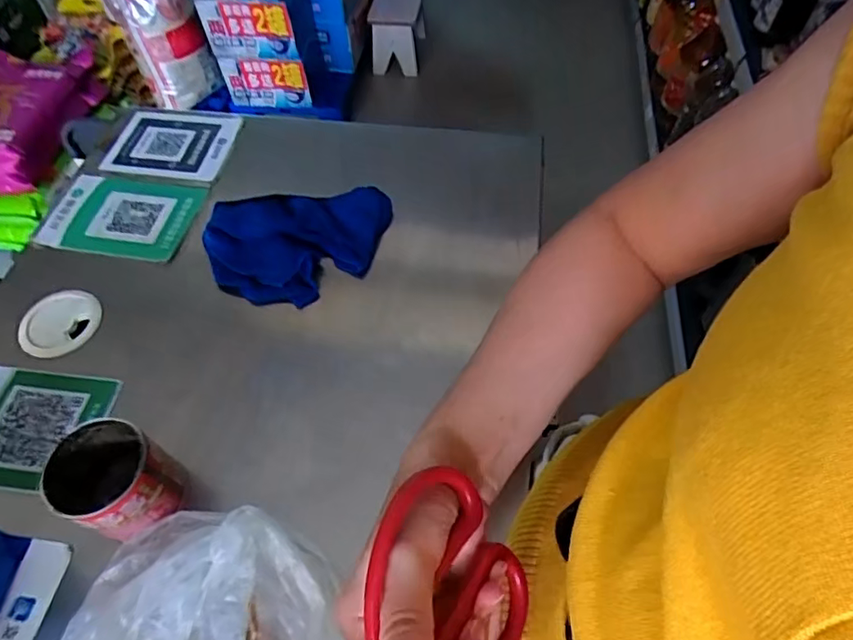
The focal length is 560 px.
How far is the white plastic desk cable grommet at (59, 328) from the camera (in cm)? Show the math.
Opposite edges: (19, 324), (100, 324)
Real size ≈ 7.3 cm
Size in the image = 100 - 19 = 81 px
Distance from the camera = focal length × real size / size in the image = 560 × 7.3 / 81 = 50.5 cm
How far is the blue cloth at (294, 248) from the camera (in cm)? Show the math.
Opposite edges: (202, 238), (391, 223)
Real size ≈ 17.8 cm
Size in the image = √((391 - 202)² + (238 - 223)²) = 190 px
Distance from the camera = focal length × real size / size in the image = 560 × 17.8 / 190 = 52.5 cm
